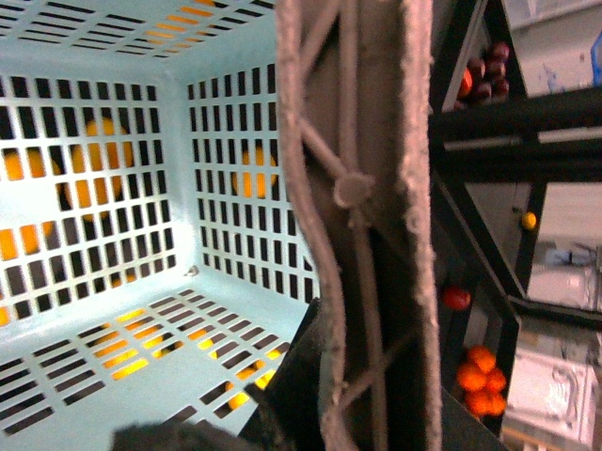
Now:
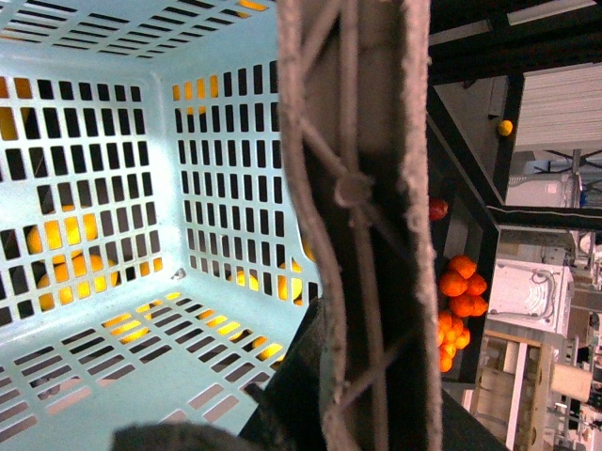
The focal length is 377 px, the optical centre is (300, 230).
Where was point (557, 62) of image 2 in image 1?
[582, 178]
